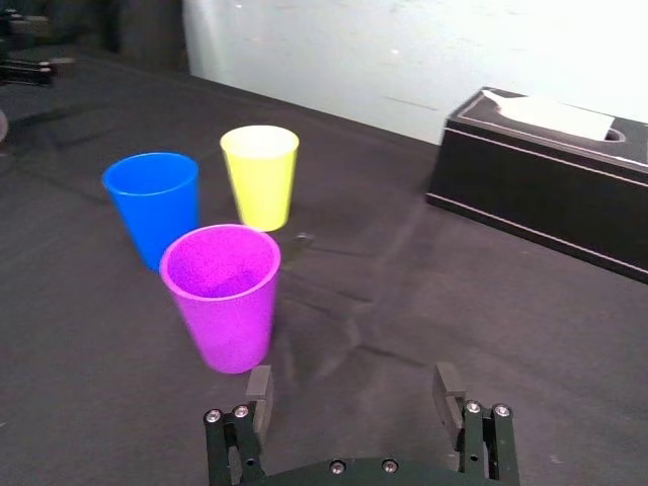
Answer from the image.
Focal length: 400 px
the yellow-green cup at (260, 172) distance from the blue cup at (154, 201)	9 centimetres
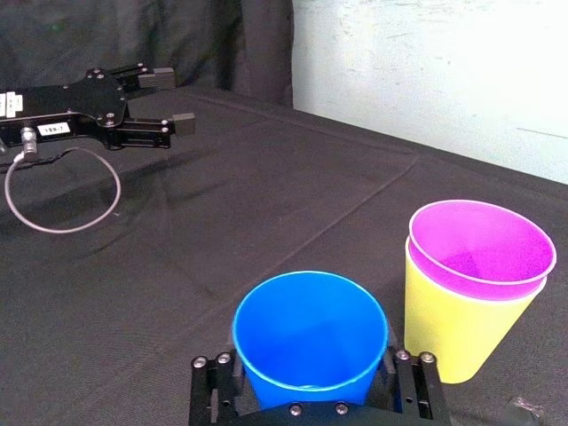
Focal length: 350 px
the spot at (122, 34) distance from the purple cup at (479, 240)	73 centimetres
